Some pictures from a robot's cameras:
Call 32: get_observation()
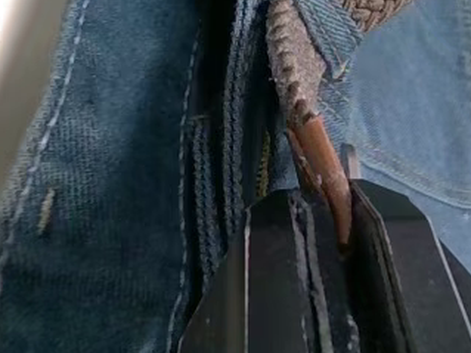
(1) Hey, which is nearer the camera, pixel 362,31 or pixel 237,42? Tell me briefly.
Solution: Pixel 237,42 sits closer.
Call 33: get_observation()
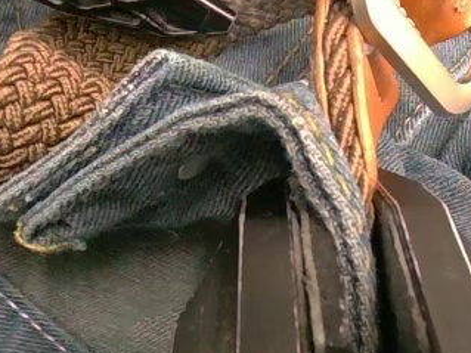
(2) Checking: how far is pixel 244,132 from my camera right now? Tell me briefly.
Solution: 83 mm.
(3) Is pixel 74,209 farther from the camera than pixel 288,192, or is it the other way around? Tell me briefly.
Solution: Looks like pixel 74,209.
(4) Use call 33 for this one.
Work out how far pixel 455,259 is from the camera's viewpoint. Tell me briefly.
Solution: It's about 64 mm away.
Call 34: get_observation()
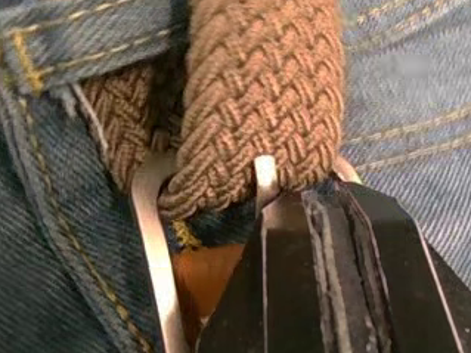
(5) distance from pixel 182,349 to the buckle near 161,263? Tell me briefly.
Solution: Close to 13 mm.
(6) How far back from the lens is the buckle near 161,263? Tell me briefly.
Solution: Somewhere near 90 mm.
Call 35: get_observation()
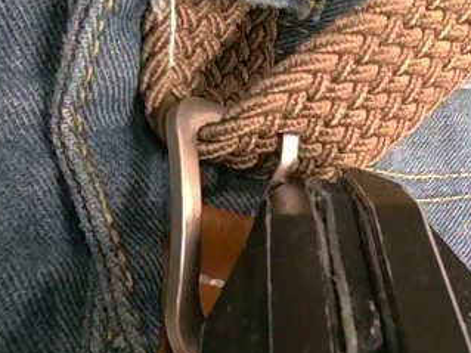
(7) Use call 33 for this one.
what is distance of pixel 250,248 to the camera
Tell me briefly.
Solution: Roughly 67 mm from the viewpoint.
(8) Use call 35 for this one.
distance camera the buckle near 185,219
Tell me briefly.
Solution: 91 mm from the camera.
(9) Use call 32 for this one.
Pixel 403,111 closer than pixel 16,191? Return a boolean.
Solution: false
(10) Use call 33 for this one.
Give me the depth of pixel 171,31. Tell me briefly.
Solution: It's about 149 mm away.
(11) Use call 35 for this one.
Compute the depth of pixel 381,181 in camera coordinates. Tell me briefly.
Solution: Looks like 85 mm.
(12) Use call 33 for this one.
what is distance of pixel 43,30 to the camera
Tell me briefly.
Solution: Depth: 146 mm.
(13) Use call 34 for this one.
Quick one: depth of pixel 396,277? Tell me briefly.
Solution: About 67 mm from the camera.
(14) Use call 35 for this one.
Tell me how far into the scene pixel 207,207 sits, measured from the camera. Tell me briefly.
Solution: Maybe 96 mm.
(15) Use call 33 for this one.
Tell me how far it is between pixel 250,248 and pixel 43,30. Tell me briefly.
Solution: Around 103 mm.
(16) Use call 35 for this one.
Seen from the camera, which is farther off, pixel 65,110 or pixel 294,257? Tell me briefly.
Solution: It would be pixel 65,110.
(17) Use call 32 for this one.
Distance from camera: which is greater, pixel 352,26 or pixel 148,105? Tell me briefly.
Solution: Pixel 352,26 sits farther back.
